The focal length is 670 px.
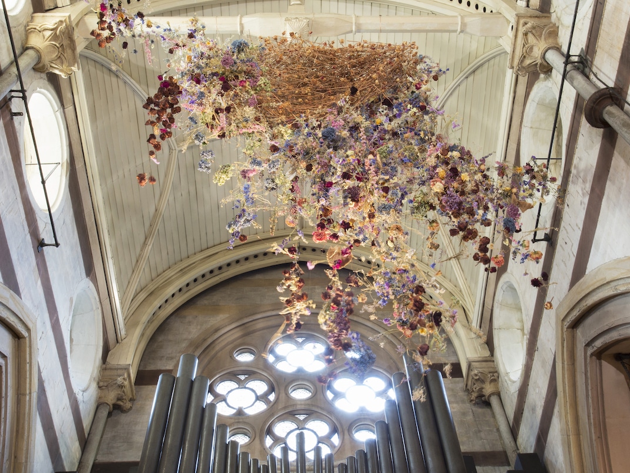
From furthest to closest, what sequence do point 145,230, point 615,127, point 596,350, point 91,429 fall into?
1. point 145,230
2. point 91,429
3. point 596,350
4. point 615,127

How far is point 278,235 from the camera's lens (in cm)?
1095

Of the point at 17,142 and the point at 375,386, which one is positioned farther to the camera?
the point at 375,386

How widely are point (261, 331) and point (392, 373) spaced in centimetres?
197

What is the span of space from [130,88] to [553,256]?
18.6ft

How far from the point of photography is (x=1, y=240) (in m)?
5.70

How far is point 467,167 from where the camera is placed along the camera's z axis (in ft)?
19.5

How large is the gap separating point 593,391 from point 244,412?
4.28 meters

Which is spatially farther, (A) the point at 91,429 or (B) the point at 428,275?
(B) the point at 428,275

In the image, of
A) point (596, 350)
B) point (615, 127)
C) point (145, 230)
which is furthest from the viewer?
point (145, 230)

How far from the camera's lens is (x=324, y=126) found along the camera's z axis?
6.35 metres

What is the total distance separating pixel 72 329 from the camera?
318 inches

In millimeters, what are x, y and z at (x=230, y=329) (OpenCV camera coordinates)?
(-1202, 1323, 9594)

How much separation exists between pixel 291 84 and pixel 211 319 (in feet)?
14.2

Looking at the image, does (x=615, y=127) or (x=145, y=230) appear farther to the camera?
(x=145, y=230)

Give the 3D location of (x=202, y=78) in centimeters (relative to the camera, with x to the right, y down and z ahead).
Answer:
(-111, -156, 661)

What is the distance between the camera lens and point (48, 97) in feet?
22.9

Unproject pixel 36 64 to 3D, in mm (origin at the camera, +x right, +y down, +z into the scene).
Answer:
(-2701, -1668, 6511)

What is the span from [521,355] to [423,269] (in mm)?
2177

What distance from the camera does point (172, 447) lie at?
6.32 meters

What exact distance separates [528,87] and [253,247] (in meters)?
4.95

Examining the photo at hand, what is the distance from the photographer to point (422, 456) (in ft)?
21.1

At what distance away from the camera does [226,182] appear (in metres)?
10.1
